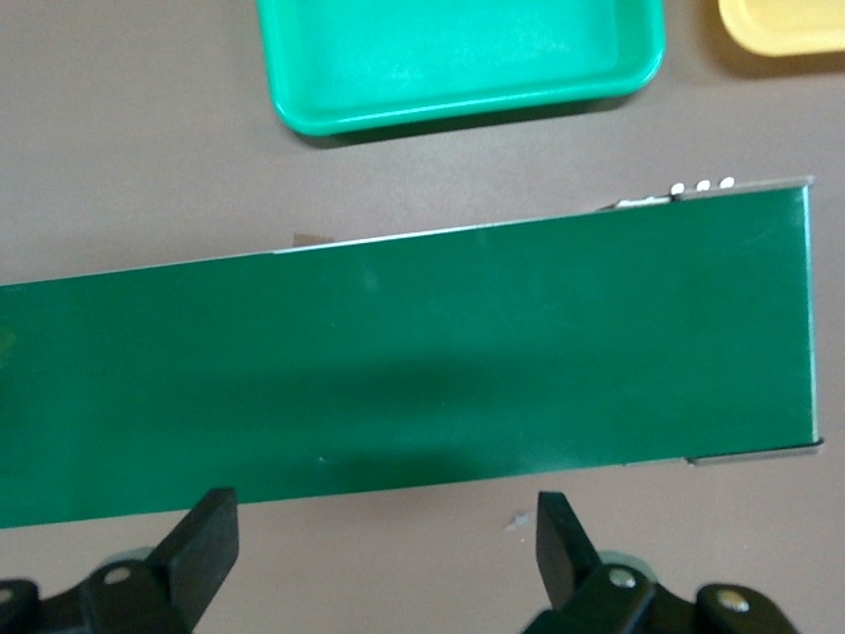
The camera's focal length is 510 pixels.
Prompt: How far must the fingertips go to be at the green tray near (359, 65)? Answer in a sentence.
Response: I estimate 11.8 inches.

